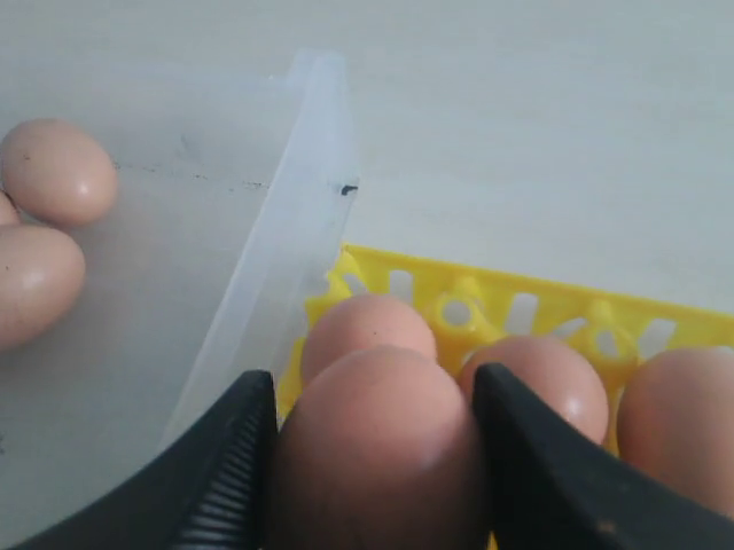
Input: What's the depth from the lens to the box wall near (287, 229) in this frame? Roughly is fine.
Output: 202 mm
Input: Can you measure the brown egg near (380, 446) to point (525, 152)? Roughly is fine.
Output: 222 mm
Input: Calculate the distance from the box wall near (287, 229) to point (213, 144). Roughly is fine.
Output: 79 mm
